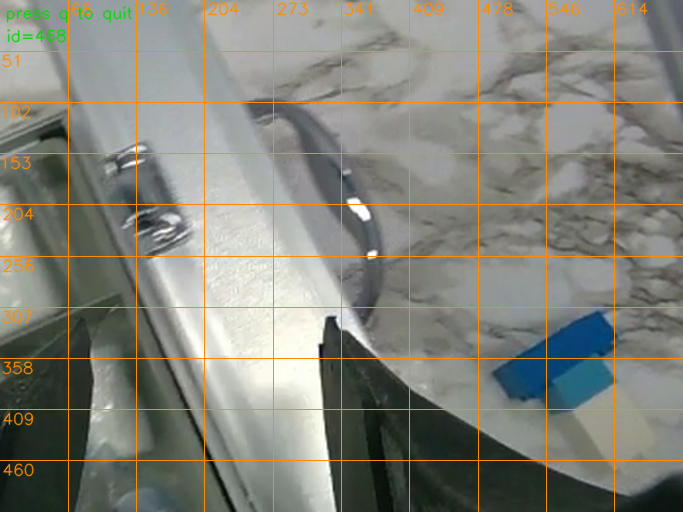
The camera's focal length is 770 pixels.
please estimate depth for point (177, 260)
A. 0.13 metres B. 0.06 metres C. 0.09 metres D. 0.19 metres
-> D
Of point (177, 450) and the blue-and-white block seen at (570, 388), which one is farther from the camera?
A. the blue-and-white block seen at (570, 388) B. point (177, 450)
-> A
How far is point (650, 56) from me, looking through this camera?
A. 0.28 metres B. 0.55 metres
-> B
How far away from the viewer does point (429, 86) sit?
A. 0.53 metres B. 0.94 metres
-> A
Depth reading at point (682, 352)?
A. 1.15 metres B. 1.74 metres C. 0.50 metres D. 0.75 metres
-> C
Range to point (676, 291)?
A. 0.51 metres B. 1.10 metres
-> A
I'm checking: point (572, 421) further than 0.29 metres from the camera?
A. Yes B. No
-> A
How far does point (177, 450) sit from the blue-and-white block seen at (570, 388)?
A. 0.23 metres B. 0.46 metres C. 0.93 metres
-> A
